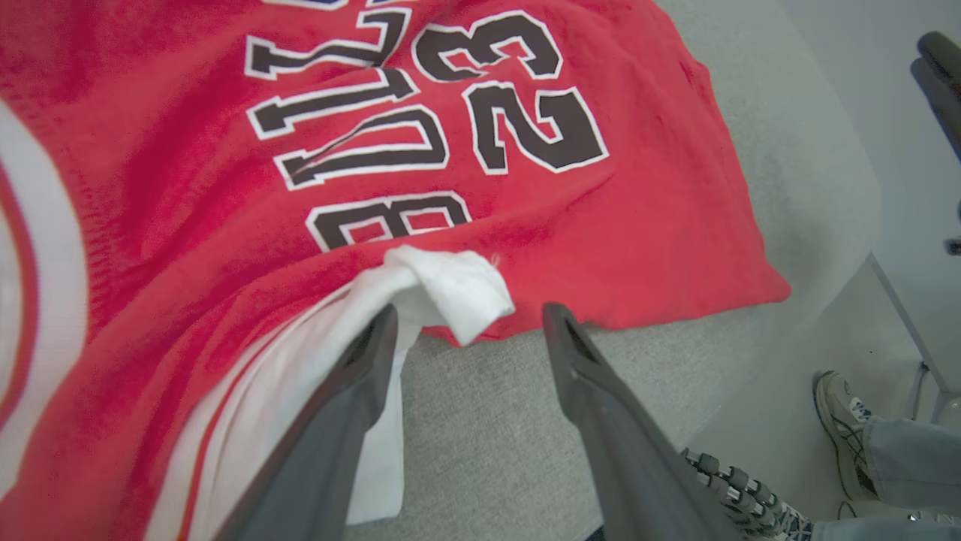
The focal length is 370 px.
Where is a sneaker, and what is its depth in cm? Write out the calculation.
Location: (842, 412)
Opposite edges: (830, 371), (873, 499)
Span in pixels = sqrt((873 - 830)^2 + (499 - 371)^2) = 135 px
True span: about 28.2 cm
Distance from the camera = focal length * true span / span in pixels = 370 * 28.2 / 135 = 77.3 cm
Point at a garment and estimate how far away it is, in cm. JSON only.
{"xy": [248, 140], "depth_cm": 12.2}
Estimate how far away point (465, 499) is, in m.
0.147
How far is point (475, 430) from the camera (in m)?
0.152
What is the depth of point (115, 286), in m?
0.104
